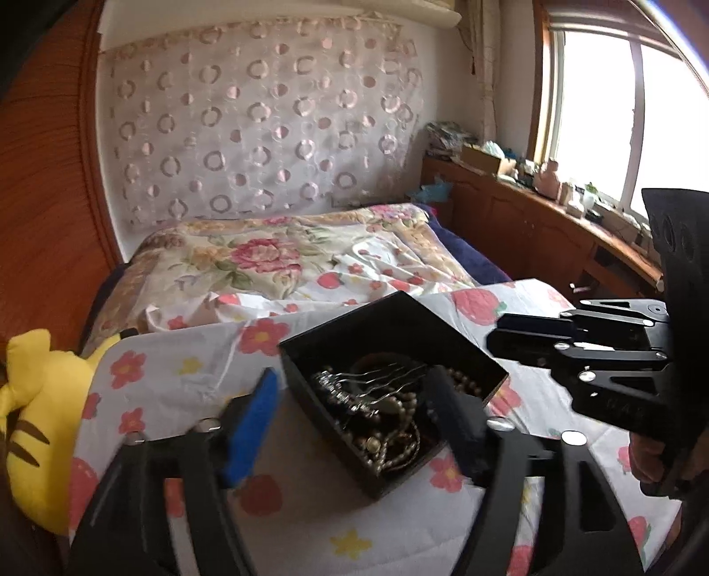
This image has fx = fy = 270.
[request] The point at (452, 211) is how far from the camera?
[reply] about 1.77m
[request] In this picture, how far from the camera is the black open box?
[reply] about 0.23m
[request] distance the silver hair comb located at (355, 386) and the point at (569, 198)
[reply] about 1.63m
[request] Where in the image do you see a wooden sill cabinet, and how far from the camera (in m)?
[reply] (532, 213), 1.17m
